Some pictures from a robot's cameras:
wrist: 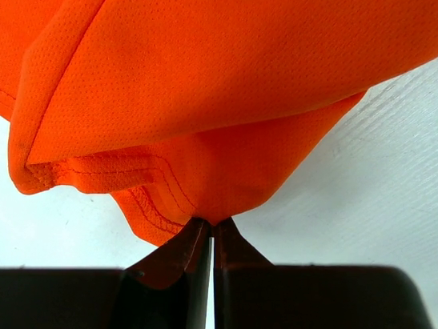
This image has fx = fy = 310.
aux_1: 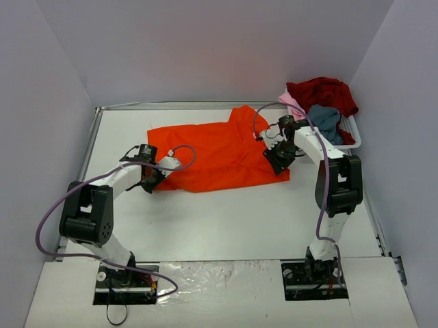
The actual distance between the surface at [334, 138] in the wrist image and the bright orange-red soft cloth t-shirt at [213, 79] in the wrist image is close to 6 cm.
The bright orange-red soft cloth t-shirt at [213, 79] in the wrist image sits 10 cm from the camera.
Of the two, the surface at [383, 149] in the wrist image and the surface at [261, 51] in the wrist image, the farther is the surface at [383, 149] in the wrist image.
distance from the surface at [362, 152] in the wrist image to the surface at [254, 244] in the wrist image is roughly 7 cm
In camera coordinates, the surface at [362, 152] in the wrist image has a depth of 13 cm.
